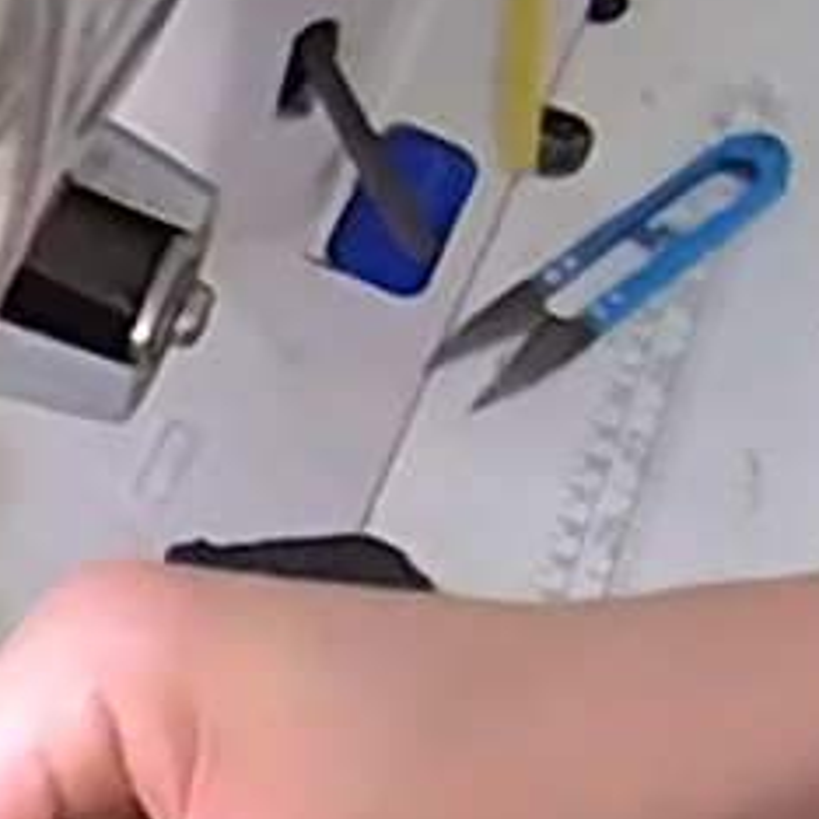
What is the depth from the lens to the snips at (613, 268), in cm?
53.3
